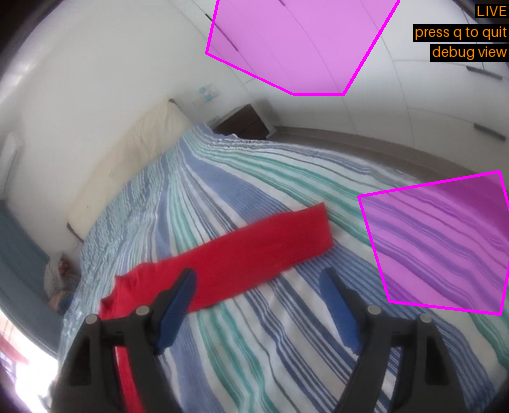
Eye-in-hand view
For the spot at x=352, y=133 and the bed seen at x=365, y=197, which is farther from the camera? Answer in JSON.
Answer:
{"result": "spot at x=352, y=133"}
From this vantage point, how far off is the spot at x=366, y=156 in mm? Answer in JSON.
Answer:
{"result_mm": 946}
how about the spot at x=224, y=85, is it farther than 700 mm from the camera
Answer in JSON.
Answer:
{"result": true}
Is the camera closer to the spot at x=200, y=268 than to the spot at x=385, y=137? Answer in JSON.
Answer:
{"result": true}
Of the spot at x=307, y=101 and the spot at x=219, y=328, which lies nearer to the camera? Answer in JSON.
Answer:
{"result": "spot at x=219, y=328"}
